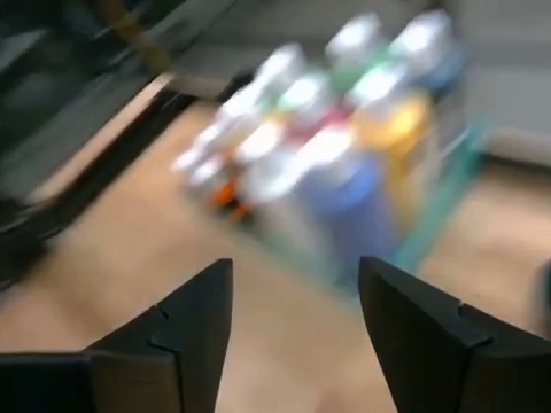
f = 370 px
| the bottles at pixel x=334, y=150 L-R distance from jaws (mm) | 27 to the right |
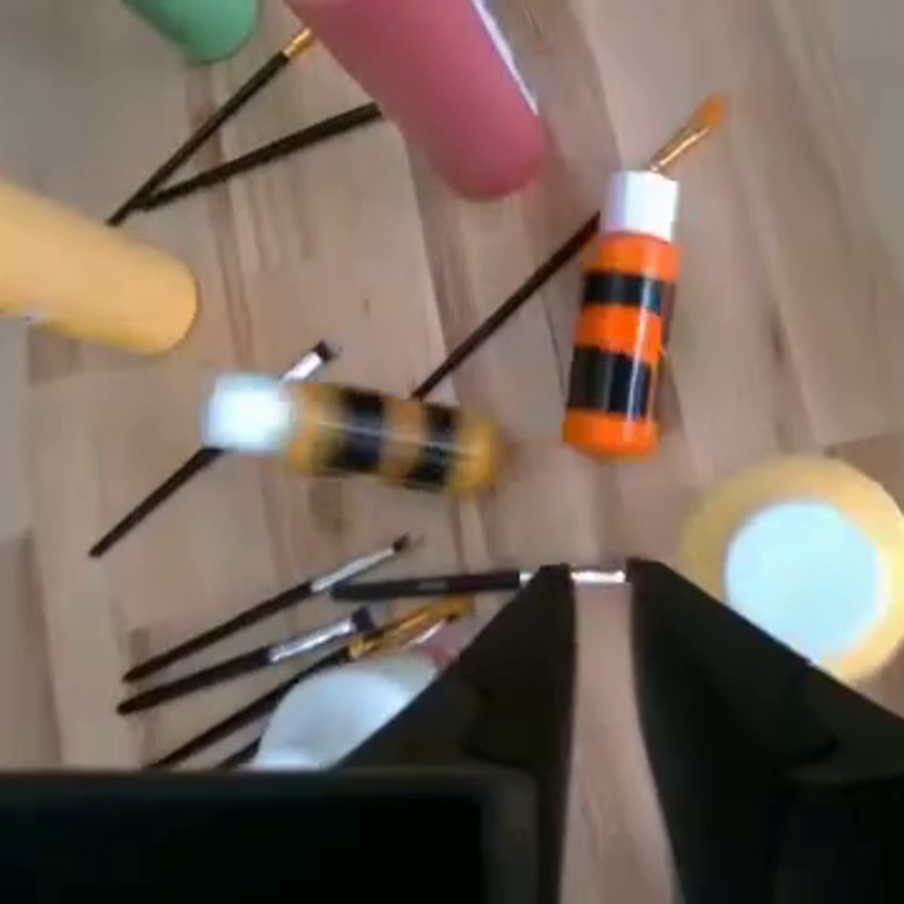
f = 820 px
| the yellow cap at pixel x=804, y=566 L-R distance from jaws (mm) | 36 to the right |
